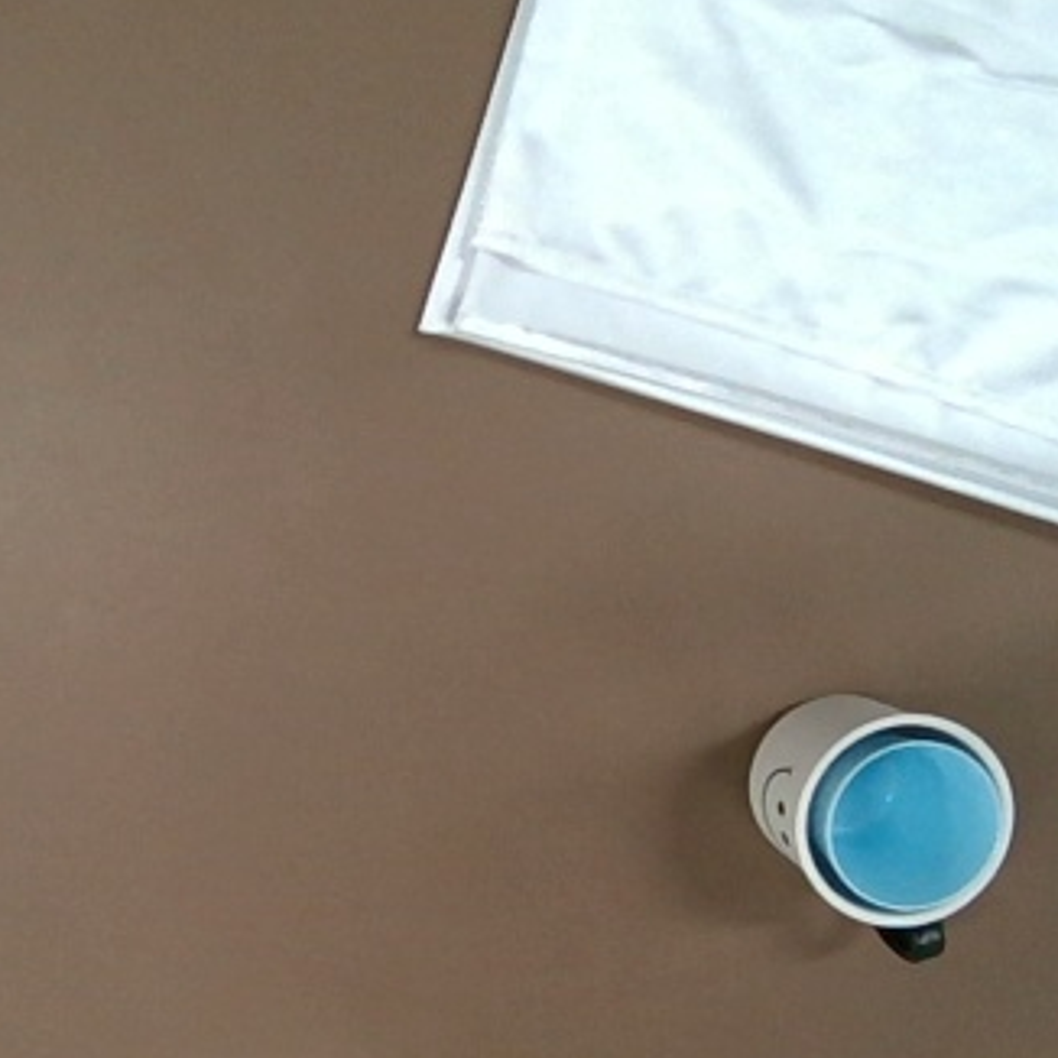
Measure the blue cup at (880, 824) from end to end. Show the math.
Actual size ≈ 8.3 cm
Opposite edges: (809, 824), (1004, 824)
Size in the image = 1004 − 809 = 195 px
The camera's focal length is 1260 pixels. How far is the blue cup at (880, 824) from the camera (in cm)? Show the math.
Depth = focal length × actual size / size in the image = 1260 × 8.3 / 195 = 53.6 cm
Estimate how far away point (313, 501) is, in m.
0.61
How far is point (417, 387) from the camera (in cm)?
60.3
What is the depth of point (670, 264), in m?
0.59
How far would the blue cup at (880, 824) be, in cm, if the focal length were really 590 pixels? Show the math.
Depth = focal length × actual size / size in the image = 590 × 8.3 / 195 = 25.1 cm
